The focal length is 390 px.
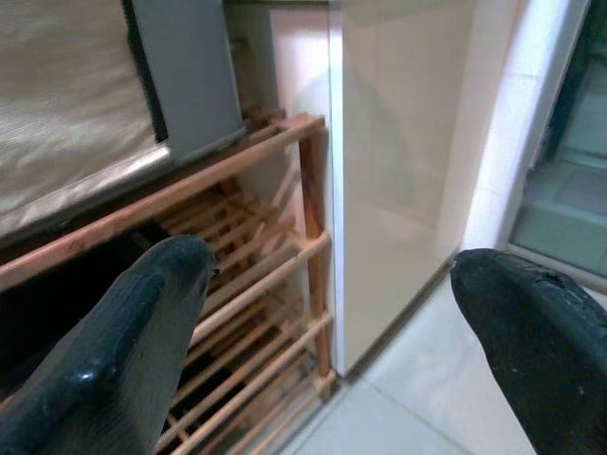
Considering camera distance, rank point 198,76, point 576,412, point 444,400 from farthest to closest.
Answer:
point 444,400 → point 198,76 → point 576,412

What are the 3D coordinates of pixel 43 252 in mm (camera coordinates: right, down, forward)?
(-200, 22, 293)

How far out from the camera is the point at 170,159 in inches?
13.98

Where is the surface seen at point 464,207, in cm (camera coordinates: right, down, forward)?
(40.5, -4.1, 97.8)

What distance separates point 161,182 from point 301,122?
0.195 meters

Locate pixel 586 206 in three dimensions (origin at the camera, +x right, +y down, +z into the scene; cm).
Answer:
(71.9, -4.4, 98.2)

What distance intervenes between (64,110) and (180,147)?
3.96 inches

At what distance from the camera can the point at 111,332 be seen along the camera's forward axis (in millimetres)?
61

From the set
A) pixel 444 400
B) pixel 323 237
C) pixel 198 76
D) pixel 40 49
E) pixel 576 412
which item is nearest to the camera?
pixel 576 412

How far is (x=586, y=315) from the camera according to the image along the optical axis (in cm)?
6.4

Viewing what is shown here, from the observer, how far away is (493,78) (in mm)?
791

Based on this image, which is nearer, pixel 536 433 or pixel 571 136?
pixel 536 433

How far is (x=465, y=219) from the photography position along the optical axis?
1030 millimetres

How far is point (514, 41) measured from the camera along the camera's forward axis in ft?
2.592

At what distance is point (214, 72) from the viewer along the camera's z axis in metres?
0.361

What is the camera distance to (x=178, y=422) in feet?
1.852

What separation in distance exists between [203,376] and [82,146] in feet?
1.525

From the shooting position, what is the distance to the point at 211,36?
343 mm

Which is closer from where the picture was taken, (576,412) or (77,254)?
(576,412)

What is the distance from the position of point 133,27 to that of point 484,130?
0.786m

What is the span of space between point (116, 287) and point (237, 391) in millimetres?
636

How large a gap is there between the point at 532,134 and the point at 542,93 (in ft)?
0.307

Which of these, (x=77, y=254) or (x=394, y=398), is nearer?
(x=77, y=254)
